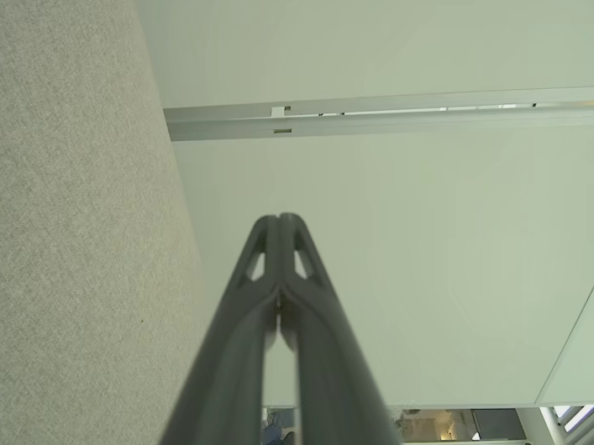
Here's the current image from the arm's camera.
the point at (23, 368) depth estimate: 8.0 in.
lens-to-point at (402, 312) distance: 41.1 in.
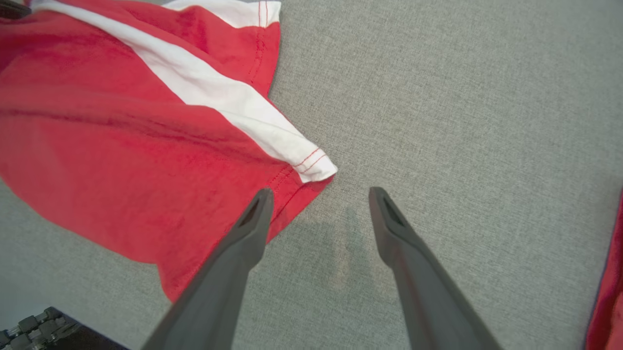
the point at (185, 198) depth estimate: 6.2 in.
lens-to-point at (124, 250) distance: 6.2 in.
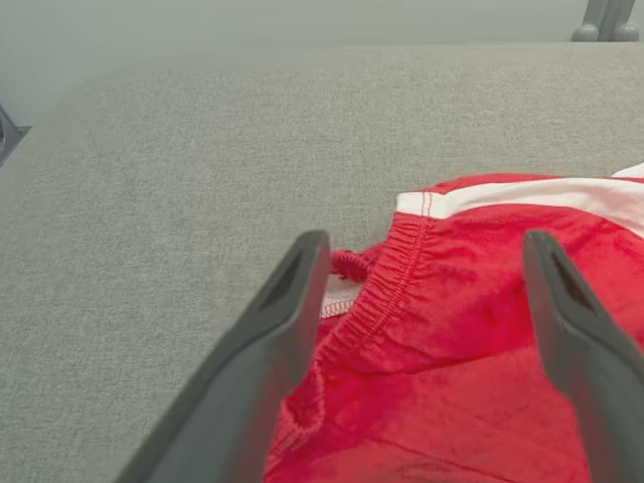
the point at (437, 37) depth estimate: 28.0 in.
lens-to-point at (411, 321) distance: 8.5 in.
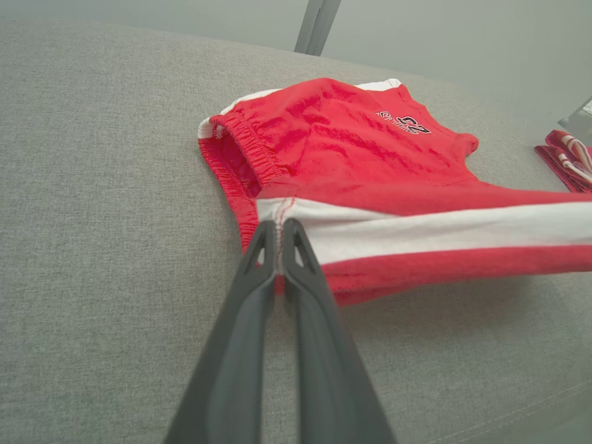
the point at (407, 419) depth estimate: 7.8 in.
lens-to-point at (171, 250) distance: 7.5 in.
